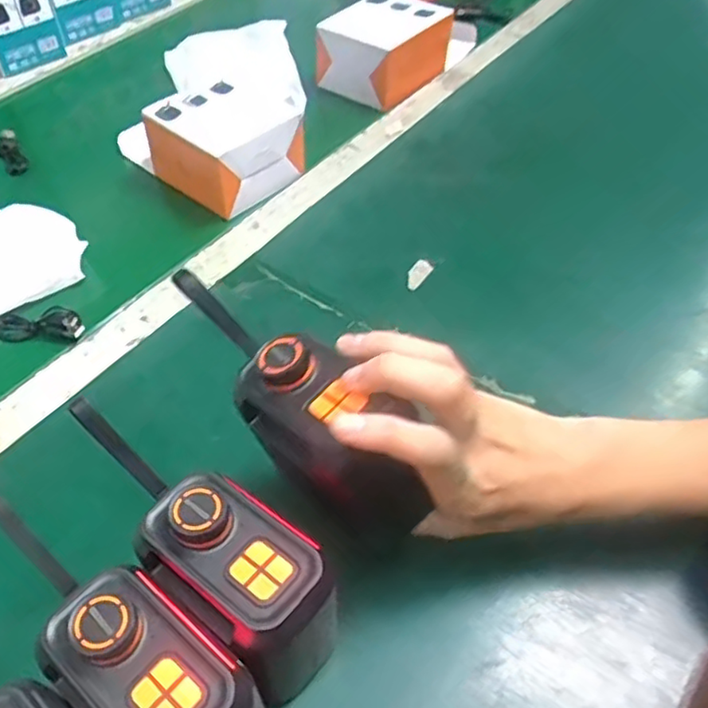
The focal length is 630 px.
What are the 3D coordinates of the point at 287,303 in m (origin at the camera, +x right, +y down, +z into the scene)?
(-0.054, -0.038, 0.500)

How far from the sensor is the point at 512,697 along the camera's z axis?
11.74 inches

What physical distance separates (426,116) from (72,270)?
0.411m

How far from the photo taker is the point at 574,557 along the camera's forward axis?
35.1 centimetres

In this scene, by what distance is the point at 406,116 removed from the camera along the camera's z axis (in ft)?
2.287

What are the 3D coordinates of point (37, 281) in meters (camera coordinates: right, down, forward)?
(-0.260, -0.059, 0.498)

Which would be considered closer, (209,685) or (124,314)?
(209,685)

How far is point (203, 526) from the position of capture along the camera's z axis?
24.8 cm

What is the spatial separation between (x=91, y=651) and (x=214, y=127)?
1.542 feet

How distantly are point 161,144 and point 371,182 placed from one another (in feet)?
0.650

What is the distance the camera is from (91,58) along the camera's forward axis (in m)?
0.829

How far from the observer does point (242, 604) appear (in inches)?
9.30

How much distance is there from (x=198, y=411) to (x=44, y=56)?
2.019ft

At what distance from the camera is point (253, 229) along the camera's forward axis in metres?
0.562

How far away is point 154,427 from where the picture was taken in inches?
16.17

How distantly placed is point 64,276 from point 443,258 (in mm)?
314

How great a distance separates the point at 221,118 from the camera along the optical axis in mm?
575

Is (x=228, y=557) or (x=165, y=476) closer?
(x=228, y=557)

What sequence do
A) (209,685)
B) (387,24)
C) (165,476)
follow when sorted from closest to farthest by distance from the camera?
(209,685) < (165,476) < (387,24)

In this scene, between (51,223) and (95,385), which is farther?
(51,223)

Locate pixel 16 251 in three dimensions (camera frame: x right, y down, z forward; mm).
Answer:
(-284, -86, 511)

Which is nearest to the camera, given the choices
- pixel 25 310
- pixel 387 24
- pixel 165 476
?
pixel 165 476

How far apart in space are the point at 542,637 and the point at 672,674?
0.196 feet
